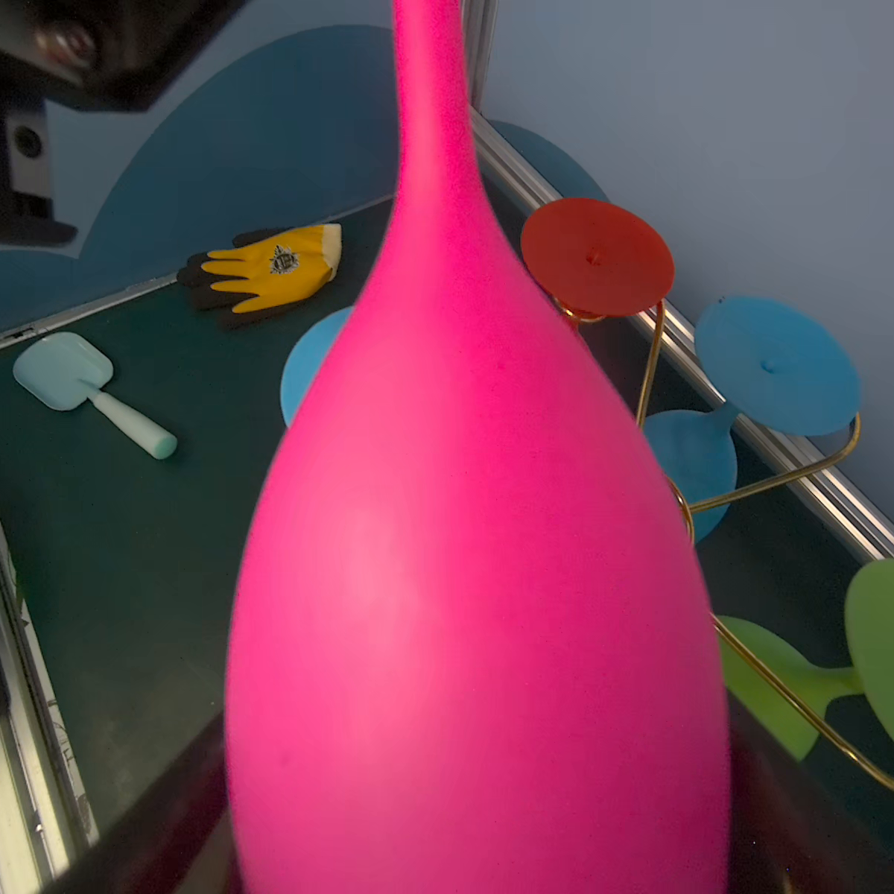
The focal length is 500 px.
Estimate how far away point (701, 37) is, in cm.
48.1
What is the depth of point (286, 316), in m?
0.623
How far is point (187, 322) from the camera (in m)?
0.601
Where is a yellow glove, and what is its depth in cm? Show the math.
Location: (258, 277)
Edge pixels: (190, 297), (339, 258)
Size in pixels = √((339 − 190)² + (297 − 258)²) = 154 px
Physical size ≈ 18.1 cm
Distance = focal length × physical size ÷ size in pixels = 500 × 18.1 ÷ 154 = 58.8 cm
